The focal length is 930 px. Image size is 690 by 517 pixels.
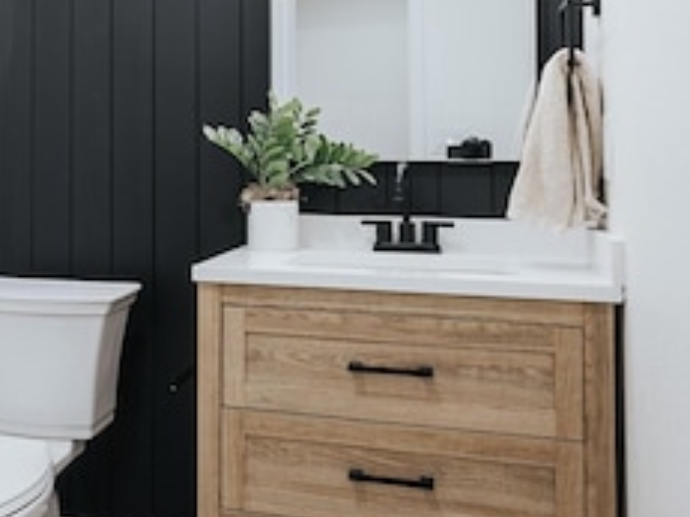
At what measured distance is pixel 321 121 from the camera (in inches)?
90.4

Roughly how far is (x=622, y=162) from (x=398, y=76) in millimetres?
671

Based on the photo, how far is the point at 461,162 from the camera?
229 centimetres

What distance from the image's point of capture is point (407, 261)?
2.20 meters

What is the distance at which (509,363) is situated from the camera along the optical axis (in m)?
1.78

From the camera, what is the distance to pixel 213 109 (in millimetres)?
2344

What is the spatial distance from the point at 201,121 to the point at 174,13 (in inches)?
11.6

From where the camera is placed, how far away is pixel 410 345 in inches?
71.2

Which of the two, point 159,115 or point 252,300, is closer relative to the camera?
point 252,300

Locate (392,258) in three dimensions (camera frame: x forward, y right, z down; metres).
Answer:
(2.23, 0.10, -0.01)

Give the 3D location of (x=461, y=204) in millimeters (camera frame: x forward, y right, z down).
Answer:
(2301, 262, -136)

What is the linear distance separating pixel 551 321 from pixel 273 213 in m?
0.71

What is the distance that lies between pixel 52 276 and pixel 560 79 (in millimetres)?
1380

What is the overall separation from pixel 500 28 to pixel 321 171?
21.0 inches

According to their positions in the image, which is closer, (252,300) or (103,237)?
(252,300)

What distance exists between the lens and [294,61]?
90.3 inches

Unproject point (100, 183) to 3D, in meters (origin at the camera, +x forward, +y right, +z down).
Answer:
(2.42, -0.66, -0.20)

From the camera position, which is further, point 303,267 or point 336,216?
point 336,216

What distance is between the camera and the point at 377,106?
90.3 inches

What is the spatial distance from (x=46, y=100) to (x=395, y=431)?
131 centimetres

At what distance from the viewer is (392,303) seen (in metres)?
1.80
